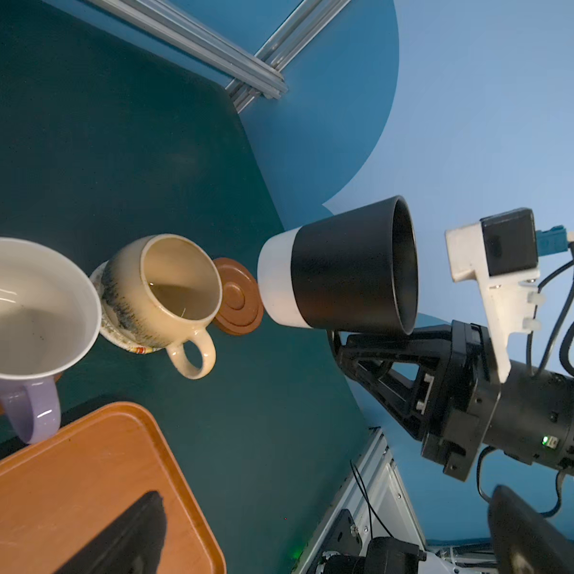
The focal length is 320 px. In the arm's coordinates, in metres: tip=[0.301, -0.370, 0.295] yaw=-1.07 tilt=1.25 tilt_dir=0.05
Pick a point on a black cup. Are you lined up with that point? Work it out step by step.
Black cup: at (350, 269)
Going straight down, the gripper lands at: (22, 524)
Gap right in the picture ≈ 0.048 m
Gap up in the picture ≈ 0.122 m
Picture right, in the arm's axes = (cos(yaw), sin(yaw)) = (cos(-1.07), sin(-1.07)) = (0.480, -0.877)
Picture up, in the arm's axes = (-sin(yaw), cos(yaw)) = (0.877, 0.480)
Move = gap right × picture right + gap up × picture up = 0.048 × (0.480, -0.877) + 0.122 × (0.877, 0.480) = (0.130, 0.016) m
New position = tip + move = (0.301, -0.370) + (0.130, 0.016) = (0.431, -0.354) m
Distance to move = √(0.130² + 0.016²) = 0.131 m
Lined up (within 0.02 m)? 0.131 ≥ 0.02, so no
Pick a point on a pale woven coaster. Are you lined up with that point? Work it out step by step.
Pale woven coaster: at (123, 343)
Going straight down, the gripper lands at: (22, 524)
Gap right in the picture ≈ 0.023 m
Gap up in the picture ≈ 0.147 m
Picture right, in the arm's axes = (cos(yaw), sin(yaw)) = (cos(-1.07), sin(-1.07)) = (0.480, -0.877)
Picture up, in the arm's axes = (-sin(yaw), cos(yaw)) = (0.877, 0.480)
Move = gap right × picture right + gap up × picture up = 0.023 × (0.480, -0.877) + 0.147 × (0.877, 0.480) = (0.140, 0.050) m
New position = tip + move = (0.301, -0.370) + (0.140, 0.050) = (0.441, -0.320) m
Distance to move = √(0.140² + 0.050²) = 0.149 m
Lined up (within 0.02 m)? 0.149 ≥ 0.02, so no
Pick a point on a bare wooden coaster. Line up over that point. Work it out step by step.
Bare wooden coaster: at (238, 302)
Going straight down, the gripper lands at: (22, 524)
Gap right in the picture ≈ 0.147 m
Gap up in the picture ≈ 0.256 m
Picture right, in the arm's axes = (cos(yaw), sin(yaw)) = (cos(-1.07), sin(-1.07)) = (0.480, -0.877)
Picture up, in the arm's axes = (-sin(yaw), cos(yaw)) = (0.877, 0.480)
Move = gap right × picture right + gap up × picture up = 0.147 × (0.480, -0.877) + 0.256 × (0.877, 0.480) = (0.295, -0.006) m
New position = tip + move = (0.301, -0.370) + (0.295, -0.006) = (0.596, -0.376) m
Distance to move = √(0.295² + (-0.006)²) = 0.295 m
Lined up already (within 0.02 m)? 0.295 ≥ 0.02, so no
